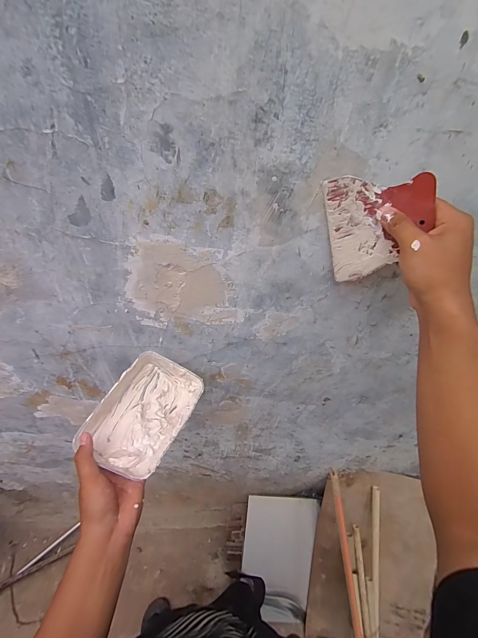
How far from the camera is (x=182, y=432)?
2.449 ft

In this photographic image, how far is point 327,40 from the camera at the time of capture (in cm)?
24.2

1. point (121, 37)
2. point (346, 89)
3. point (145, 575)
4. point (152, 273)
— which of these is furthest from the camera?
point (145, 575)

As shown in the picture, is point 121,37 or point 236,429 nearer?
point 121,37

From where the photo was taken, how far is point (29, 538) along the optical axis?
1.295m

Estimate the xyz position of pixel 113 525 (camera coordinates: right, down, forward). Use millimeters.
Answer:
(-151, 247, 353)

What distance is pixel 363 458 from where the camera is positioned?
35.22 inches

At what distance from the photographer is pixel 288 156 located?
11.91 inches

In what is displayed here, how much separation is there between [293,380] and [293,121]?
1.459 ft

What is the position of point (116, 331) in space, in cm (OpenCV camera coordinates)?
(-19.8, 2.0, 47.9)

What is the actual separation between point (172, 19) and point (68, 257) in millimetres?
272

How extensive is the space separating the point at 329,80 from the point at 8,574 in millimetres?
1904

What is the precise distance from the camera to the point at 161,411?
460 mm

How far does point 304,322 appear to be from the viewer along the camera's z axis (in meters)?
0.476

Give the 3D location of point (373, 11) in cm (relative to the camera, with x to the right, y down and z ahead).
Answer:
(10.5, -24.0, 23.0)

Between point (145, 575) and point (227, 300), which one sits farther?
point (145, 575)

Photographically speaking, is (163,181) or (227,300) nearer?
(163,181)

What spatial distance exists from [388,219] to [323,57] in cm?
15.8

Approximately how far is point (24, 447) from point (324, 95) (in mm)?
966

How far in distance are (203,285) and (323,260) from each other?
166 millimetres

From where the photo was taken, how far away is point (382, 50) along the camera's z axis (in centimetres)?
24.7

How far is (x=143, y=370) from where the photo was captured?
489 mm

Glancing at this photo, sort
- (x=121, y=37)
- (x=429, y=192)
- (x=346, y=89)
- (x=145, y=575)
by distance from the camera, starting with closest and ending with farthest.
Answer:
1. (x=121, y=37)
2. (x=346, y=89)
3. (x=429, y=192)
4. (x=145, y=575)
